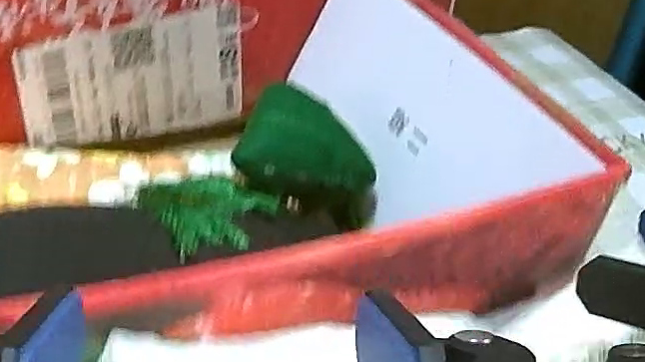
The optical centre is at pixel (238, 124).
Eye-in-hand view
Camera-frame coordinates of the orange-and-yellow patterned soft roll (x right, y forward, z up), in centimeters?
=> (-7.2, 36.5, -3.2)
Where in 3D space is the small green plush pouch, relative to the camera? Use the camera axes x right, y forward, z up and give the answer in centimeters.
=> (4.2, 34.0, -1.1)
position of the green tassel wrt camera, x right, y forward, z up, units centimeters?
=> (-0.6, 29.4, -3.9)
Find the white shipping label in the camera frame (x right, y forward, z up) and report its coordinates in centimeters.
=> (-4.5, 40.0, 2.2)
